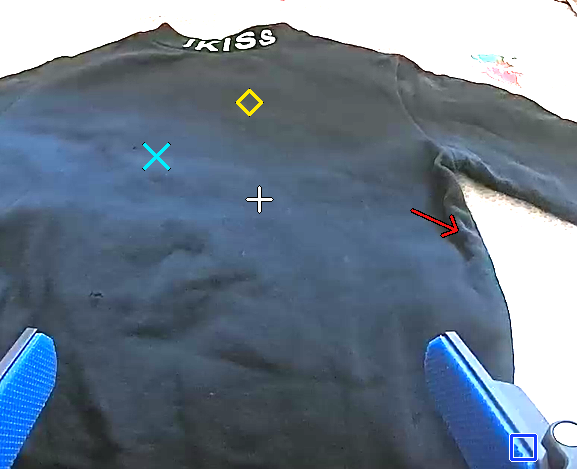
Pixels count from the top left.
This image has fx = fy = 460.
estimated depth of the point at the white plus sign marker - 30.1 cm
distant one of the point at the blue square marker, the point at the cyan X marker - The point at the cyan X marker
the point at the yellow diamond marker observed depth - 37.1 cm
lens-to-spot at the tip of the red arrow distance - 28.3 cm
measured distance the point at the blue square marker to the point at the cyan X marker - 31.0 cm
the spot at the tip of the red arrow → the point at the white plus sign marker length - 13.2 cm
